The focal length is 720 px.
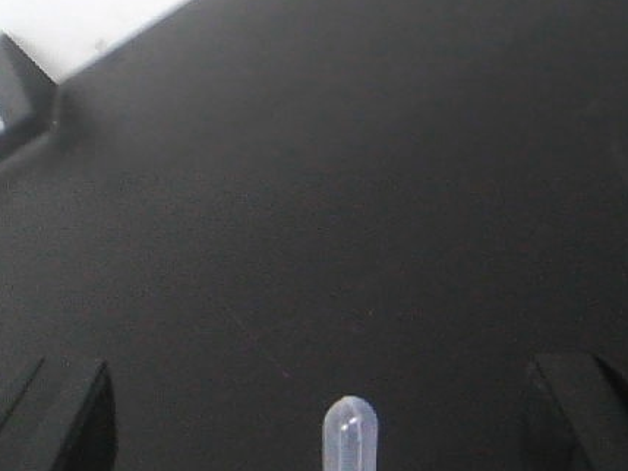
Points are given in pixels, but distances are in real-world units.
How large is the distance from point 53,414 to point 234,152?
37.8 centimetres

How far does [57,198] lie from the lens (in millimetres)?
542

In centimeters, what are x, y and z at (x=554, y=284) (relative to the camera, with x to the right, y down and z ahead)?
(9.6, 2.0, 29.2)

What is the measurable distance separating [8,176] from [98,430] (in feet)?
1.830

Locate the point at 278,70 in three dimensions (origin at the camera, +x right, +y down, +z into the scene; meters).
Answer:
(-0.024, -0.115, 0.502)

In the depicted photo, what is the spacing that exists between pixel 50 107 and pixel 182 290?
32.2cm

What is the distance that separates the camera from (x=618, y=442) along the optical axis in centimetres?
9.1

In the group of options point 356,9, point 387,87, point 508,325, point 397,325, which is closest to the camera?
point 508,325

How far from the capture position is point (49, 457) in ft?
0.290

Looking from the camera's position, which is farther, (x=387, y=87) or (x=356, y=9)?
(x=356, y=9)

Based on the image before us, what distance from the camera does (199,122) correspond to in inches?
20.18

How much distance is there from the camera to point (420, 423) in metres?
0.281

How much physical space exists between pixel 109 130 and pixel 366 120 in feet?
0.808

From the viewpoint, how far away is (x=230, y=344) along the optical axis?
359 mm

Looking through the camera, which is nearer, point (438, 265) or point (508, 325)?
point (508, 325)

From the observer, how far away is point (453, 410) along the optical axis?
27.9 cm

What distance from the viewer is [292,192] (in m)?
0.412

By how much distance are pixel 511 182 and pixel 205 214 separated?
0.188 m

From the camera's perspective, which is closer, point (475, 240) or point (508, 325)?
point (508, 325)

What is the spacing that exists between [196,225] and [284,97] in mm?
109

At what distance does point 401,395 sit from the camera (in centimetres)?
29.3

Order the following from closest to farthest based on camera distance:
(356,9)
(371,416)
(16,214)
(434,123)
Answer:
1. (371,416)
2. (434,123)
3. (356,9)
4. (16,214)

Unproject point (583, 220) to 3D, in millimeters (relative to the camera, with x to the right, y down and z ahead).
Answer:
(113, -7, 304)
